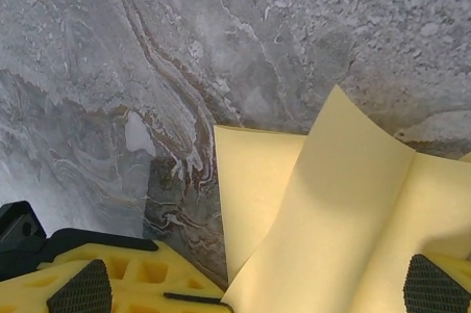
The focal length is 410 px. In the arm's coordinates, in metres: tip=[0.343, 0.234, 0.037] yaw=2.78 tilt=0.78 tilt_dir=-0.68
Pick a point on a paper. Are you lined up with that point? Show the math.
Paper: pixel (363, 201)
Going straight down, the gripper lands at: (306, 246)
Offset right in the picture ~ 0.015 m
Offset up in the picture ~ 0.016 m
Picture right, in the arm's axes = (cos(yaw), sin(yaw)) = (cos(2.78), sin(2.78)) = (-0.935, 0.354)
Picture up, in the arm's axes = (-sin(yaw), cos(yaw)) = (-0.354, -0.935)
Move = offset right * picture right + offset up * picture up = 0.015 * (-0.935, 0.354) + 0.016 * (-0.354, -0.935) = (-0.020, -0.010) m
New position = tip + move = (0.343, 0.234) + (-0.020, -0.010) = (0.323, 0.224) m
Distance to move = sqrt((-0.020)**2 + (-0.010)**2) = 0.022 m
Lined up (within 0.02 m)? 0.022 >= 0.02, so no
